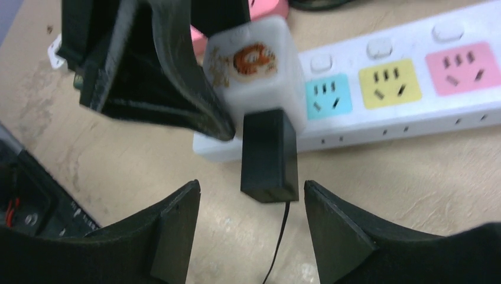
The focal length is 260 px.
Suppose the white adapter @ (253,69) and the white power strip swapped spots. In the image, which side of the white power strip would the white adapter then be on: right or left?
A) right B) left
A
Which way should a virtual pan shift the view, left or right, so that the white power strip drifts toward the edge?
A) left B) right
A
